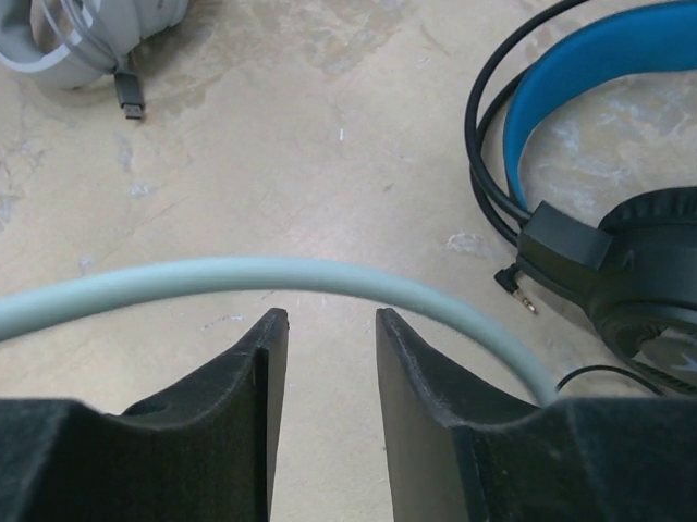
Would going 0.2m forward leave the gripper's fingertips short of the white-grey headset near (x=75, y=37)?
yes
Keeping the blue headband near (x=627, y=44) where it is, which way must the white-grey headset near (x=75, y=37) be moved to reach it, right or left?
right
